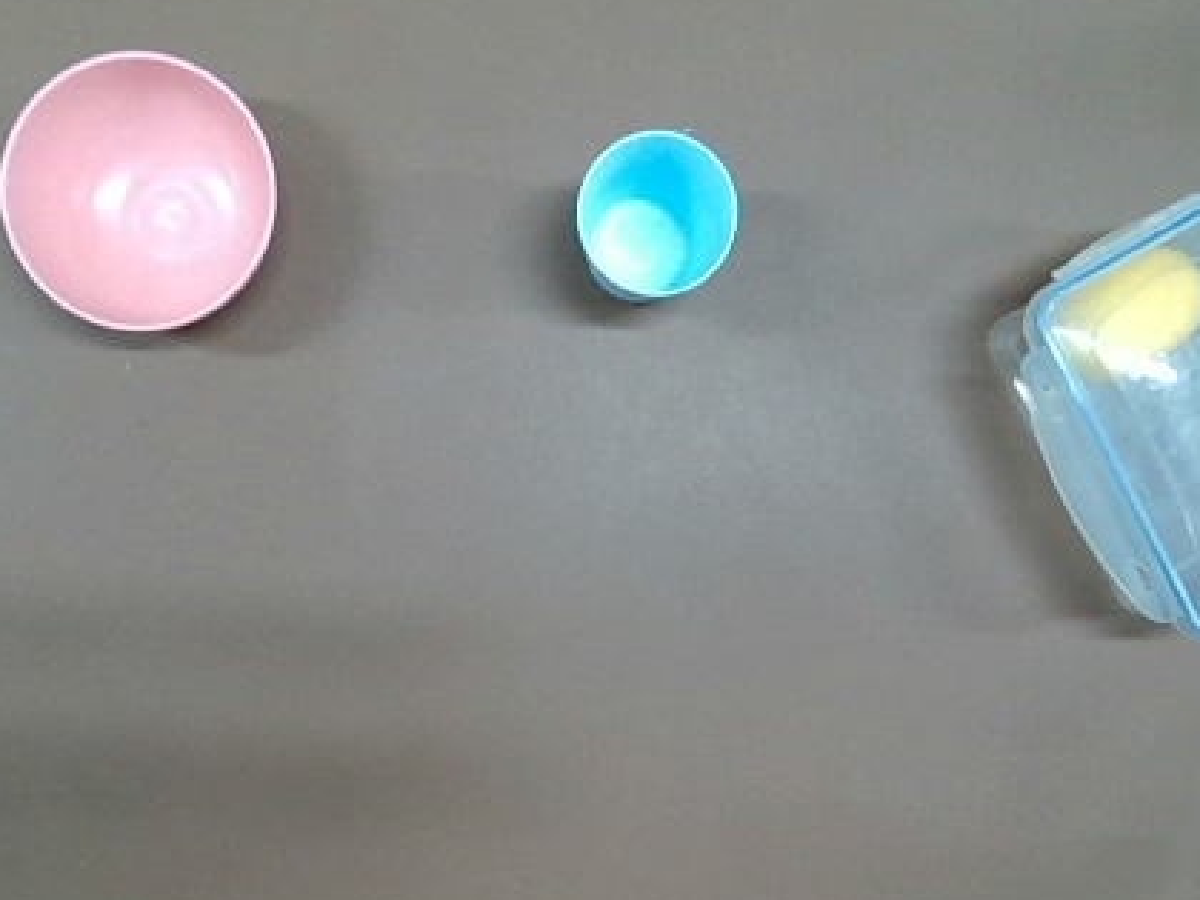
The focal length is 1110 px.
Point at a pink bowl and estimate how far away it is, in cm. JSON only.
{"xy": [138, 187], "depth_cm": 58.2}
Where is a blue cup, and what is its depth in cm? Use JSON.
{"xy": [652, 210], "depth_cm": 59.2}
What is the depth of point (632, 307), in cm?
60.4
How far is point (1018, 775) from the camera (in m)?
0.63
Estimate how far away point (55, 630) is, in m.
0.61
